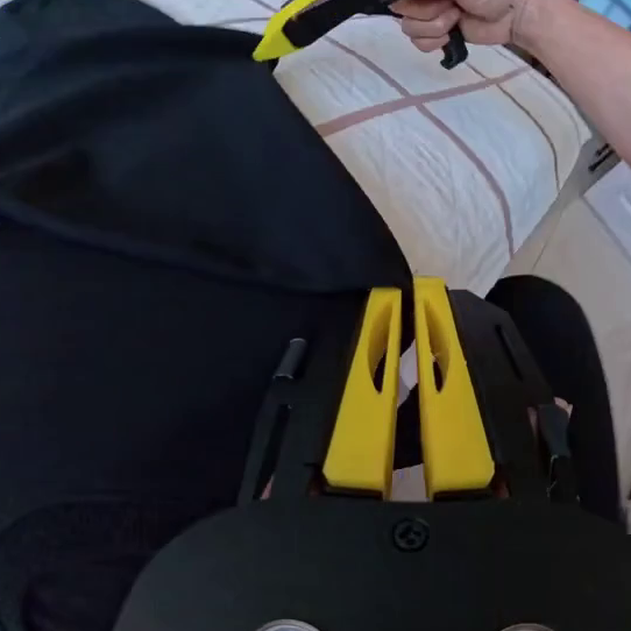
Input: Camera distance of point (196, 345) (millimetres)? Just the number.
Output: 143
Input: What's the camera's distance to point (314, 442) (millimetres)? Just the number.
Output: 72
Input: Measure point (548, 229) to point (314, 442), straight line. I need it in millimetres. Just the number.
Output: 1731
